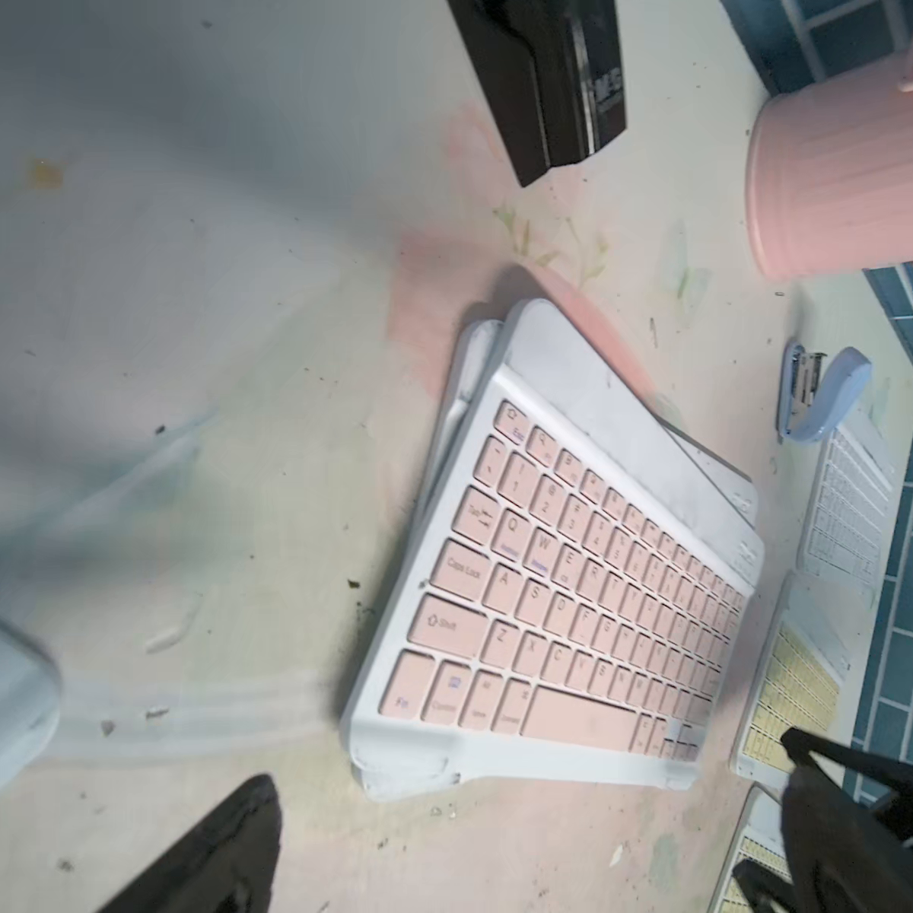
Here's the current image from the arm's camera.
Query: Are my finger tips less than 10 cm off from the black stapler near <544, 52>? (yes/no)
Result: no
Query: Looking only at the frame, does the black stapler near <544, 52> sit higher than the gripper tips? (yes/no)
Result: yes
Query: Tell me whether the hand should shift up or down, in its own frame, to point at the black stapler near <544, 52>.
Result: up
